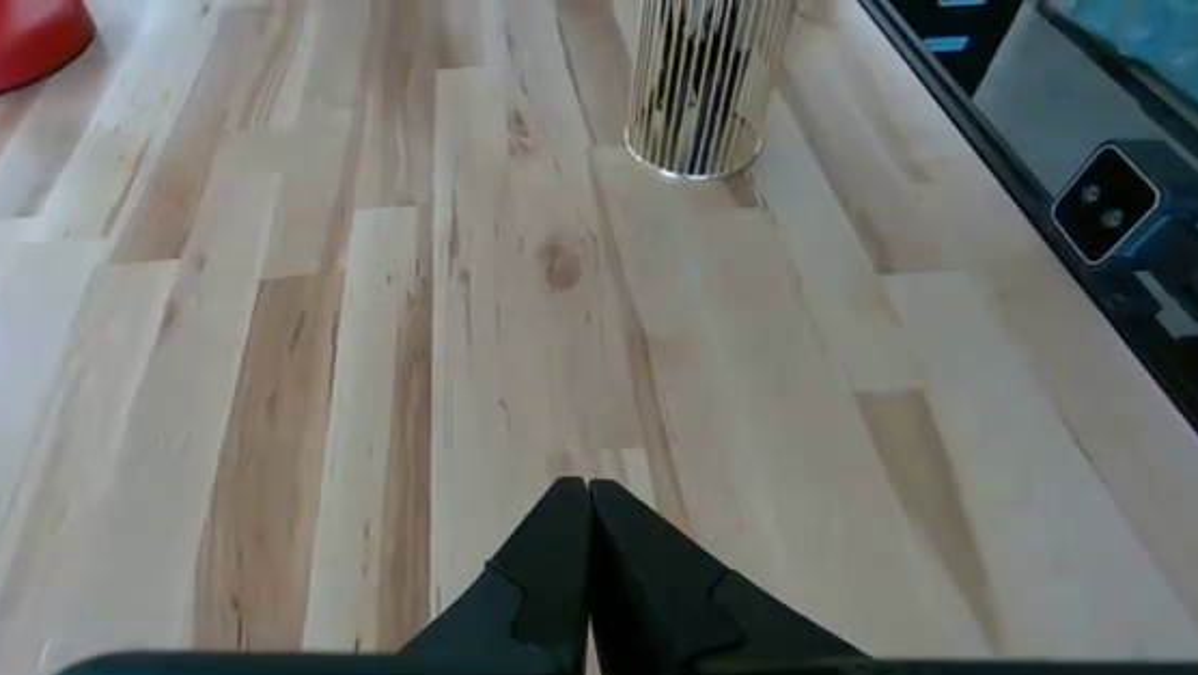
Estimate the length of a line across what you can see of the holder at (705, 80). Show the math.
True size ≈ 7.5 cm
Opposite edges: (631, 75), (770, 93)
Size in pixels = sqrt((770 - 631)^2 + (93 - 75)^2) = 140 px
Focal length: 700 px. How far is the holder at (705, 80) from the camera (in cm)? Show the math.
Distance = focal length * true size / size in pixels = 700 * 7.5 / 140 = 37.5 cm
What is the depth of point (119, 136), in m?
0.43
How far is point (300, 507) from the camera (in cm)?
27.4
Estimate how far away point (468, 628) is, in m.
0.06
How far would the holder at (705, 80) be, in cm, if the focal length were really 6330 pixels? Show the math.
Distance = focal length * true size / size in pixels = 6330 * 7.5 / 140 = 339.1 cm
